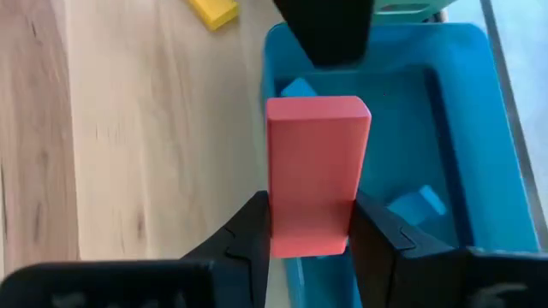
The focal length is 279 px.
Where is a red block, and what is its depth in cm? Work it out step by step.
Position in the image: (316, 162)
Edges: (269, 178), (361, 174)
Apparent size = √((361 - 269)² + (178 - 174)²) = 92 px
Physical size ≈ 2.8 cm
Depth = focal length · physical size / apparent size = 279 · 2.8 / 92 = 8.5 cm
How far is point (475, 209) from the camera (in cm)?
24.8
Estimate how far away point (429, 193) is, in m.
0.23
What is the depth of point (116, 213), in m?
0.20
